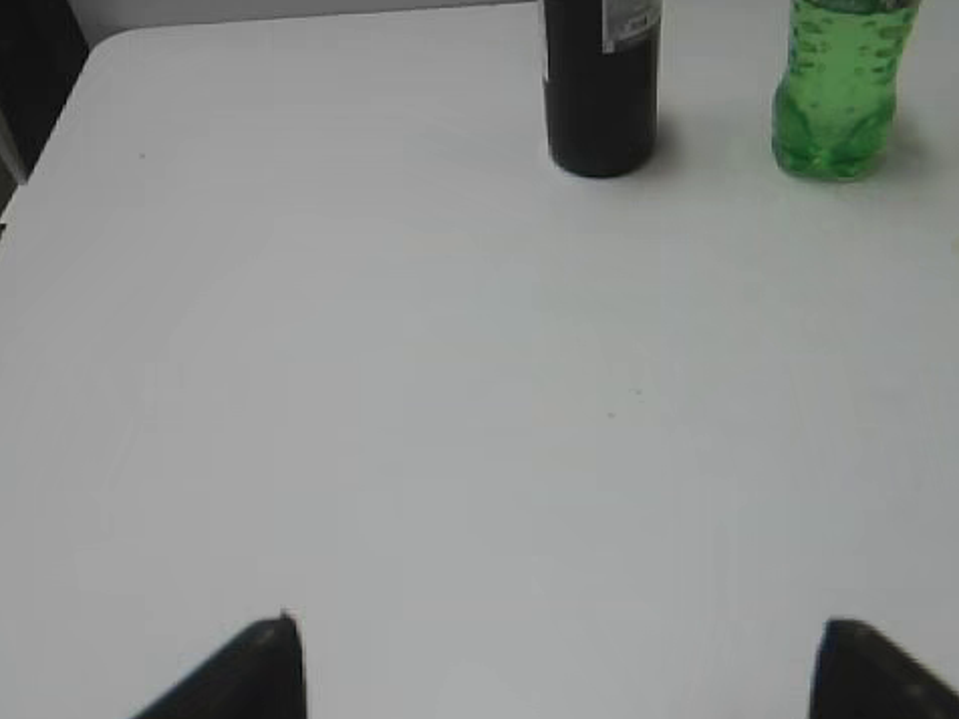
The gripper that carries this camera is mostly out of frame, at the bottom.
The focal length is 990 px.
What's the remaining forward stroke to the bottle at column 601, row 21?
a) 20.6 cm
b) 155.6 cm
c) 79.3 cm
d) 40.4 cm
d
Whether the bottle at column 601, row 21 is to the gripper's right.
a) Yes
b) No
a
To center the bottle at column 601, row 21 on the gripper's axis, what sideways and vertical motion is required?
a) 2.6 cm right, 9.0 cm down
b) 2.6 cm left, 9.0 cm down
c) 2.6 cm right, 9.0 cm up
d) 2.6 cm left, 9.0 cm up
c
